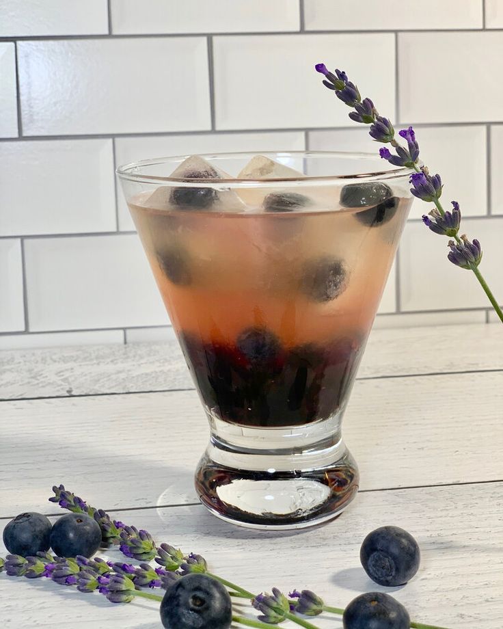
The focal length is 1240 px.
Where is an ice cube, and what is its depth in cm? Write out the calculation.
Location: (196, 193)
Endpoints: (152, 192), (237, 195)
Span in pixels = sqrt((237 - 152)**2 + (195 - 192)**2) = 85 px
Physical span ~ 2.6 cm
Depth = focal length * physical span / span in pixels = 1240 * 2.6 / 85 = 37.9 cm
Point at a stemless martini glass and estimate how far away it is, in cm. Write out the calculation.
Location: (270, 313)
Endpoints: (262, 154), (281, 526)
Span in pixels = sqrt((281 - 262)**2 + (526 - 154)**2) = 372 px
Physical span ~ 11.9 cm
Depth = focal length * physical span / span in pixels = 1240 * 11.9 / 372 = 39.7 cm
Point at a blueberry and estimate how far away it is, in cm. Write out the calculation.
Location: (390, 556)
Endpoints: (368, 534), (412, 576)
Span in pixels = sqrt((412 - 368)**2 + (576 - 534)**2) = 61 px
Physical span ~ 1.8 cm
Depth = focal length * physical span / span in pixels = 1240 * 1.8 / 61 = 36.6 cm
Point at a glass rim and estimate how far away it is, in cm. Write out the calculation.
Location: (265, 181)
Endpoints: (115, 171), (413, 169)
Span in pixels = sqrt((413 - 115)**2 + (171 - 169)**2) = 298 px
Physical span ~ 9.1 cm
Depth = focal length * physical span / span in pixels = 1240 * 9.1 / 298 = 37.9 cm
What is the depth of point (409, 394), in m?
0.537
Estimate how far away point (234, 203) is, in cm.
37.1
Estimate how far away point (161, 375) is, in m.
0.579
